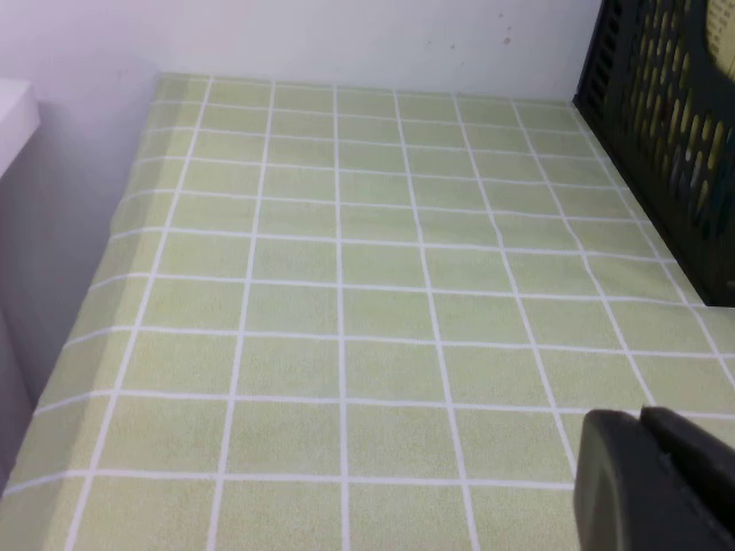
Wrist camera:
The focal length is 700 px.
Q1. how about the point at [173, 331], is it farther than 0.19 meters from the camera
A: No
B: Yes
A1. B: Yes

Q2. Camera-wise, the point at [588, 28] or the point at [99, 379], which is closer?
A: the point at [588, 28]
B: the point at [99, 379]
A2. B: the point at [99, 379]

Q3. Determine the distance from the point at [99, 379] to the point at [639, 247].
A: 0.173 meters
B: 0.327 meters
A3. B: 0.327 meters

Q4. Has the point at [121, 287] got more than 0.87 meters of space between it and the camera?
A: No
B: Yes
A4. A: No

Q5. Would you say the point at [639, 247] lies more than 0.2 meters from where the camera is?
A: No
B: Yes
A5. B: Yes

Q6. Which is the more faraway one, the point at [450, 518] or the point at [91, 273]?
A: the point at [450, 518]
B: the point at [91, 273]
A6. B: the point at [91, 273]

